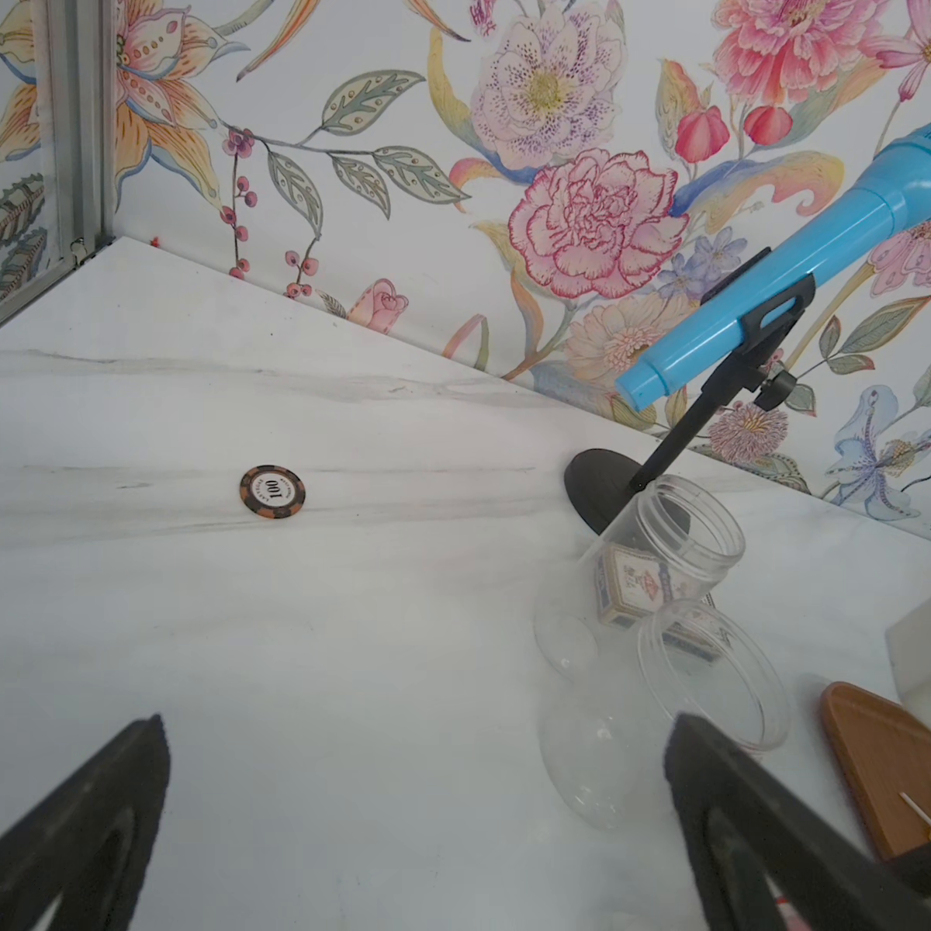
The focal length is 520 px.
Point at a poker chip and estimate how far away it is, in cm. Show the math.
Location: (274, 493)
Endpoints: (240, 491), (305, 491)
Apparent size = 305 − 240 = 65 px
Physical size ≈ 3.9 cm
Depth = focal length × physical size ÷ apparent size = 520 × 3.9 ÷ 65 = 31.2 cm
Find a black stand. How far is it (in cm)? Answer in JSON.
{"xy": [605, 476], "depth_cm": 44.8}
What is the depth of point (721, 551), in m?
0.250
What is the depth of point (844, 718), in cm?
36.9
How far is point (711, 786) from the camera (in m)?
0.082
